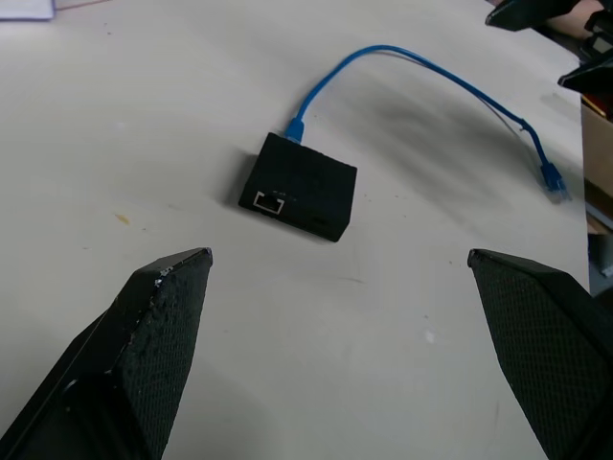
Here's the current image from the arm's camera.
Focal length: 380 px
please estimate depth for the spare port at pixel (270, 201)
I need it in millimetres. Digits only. 185
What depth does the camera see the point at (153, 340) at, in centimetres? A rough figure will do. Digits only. 7
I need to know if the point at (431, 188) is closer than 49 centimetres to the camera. yes
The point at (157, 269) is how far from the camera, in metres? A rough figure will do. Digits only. 0.08
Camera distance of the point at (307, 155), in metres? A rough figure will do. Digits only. 0.21
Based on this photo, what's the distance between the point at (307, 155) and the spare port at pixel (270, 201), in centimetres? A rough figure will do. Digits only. 4
